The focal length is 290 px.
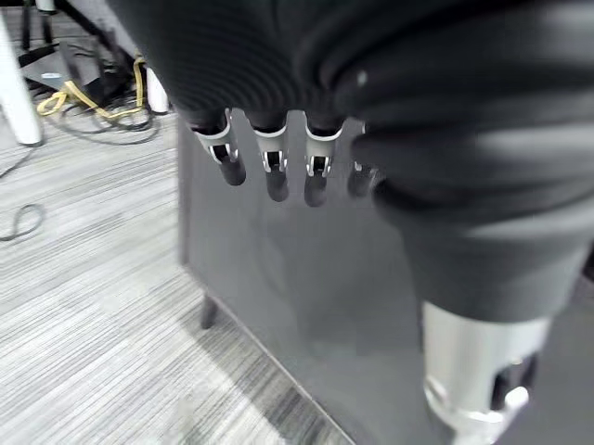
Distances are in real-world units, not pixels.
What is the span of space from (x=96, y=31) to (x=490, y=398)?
52.95 inches

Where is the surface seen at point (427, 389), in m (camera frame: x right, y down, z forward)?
(0.038, 0.045, 0.087)

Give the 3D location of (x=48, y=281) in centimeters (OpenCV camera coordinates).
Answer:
(-47.0, 7.1, 52.2)

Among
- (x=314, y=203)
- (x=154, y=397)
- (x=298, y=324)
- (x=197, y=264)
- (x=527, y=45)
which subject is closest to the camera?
(x=527, y=45)

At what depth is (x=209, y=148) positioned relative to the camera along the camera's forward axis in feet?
0.40

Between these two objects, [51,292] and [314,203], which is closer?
[314,203]

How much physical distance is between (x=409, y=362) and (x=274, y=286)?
0.14 metres

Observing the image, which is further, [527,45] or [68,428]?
[68,428]

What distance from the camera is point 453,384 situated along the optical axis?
0.247ft

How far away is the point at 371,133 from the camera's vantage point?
6.0 centimetres

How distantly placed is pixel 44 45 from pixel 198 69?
116.6 cm

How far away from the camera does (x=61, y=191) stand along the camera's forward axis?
0.64m

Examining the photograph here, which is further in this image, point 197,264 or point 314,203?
point 197,264

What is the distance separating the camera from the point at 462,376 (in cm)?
7.2

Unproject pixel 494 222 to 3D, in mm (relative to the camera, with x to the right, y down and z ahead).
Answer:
(32, -3, 48)

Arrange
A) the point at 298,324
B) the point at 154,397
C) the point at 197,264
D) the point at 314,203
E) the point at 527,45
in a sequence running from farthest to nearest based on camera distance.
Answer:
the point at 154,397 > the point at 197,264 > the point at 298,324 > the point at 314,203 > the point at 527,45

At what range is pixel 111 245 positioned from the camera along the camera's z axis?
0.61 metres

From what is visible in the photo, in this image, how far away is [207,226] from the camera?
330 millimetres

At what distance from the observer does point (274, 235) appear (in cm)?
26.1

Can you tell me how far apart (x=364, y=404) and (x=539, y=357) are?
18.5 centimetres

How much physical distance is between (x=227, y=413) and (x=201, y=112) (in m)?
0.55

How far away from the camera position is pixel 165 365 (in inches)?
19.88

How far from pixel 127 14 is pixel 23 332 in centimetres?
62.6
